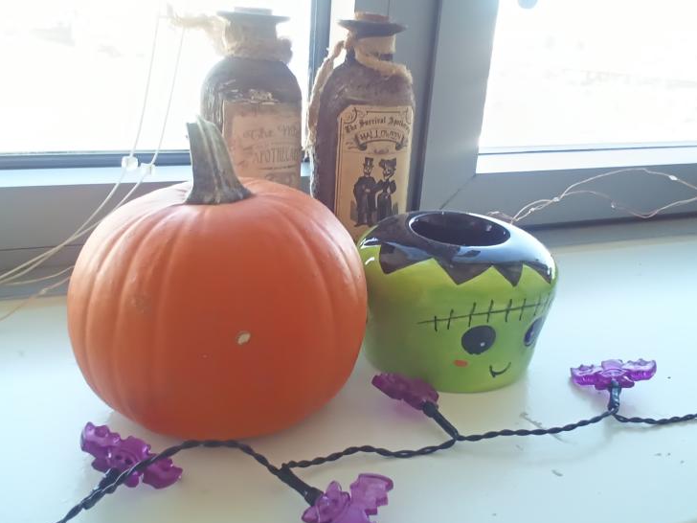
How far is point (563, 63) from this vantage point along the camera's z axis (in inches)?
35.2

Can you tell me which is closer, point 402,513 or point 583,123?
point 402,513

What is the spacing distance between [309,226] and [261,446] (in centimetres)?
14

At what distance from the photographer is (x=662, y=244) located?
0.85 meters

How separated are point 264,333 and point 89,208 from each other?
35 cm

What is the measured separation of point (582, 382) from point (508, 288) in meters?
0.11

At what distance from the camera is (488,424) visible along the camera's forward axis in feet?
1.48

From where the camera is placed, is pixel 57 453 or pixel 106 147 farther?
pixel 106 147

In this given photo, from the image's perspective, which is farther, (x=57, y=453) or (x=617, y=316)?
(x=617, y=316)

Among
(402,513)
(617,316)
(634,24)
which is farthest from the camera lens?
(634,24)

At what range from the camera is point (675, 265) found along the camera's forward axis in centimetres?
78

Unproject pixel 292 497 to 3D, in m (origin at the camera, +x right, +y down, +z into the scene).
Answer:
(-0.03, 0.13, 0.37)

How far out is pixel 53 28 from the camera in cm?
65

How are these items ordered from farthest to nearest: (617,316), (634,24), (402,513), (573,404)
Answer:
(634,24), (617,316), (573,404), (402,513)

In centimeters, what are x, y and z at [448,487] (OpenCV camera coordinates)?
(6, 13, 39)

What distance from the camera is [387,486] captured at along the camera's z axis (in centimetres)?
36

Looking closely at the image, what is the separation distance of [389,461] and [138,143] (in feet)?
1.51

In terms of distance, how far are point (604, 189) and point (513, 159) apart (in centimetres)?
13

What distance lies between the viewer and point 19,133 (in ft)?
2.21

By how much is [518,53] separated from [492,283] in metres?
0.49

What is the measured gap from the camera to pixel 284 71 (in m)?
0.52

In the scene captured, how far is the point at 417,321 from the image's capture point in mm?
455

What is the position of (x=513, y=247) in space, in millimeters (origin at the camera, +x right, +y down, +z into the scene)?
(119, -10, 472)
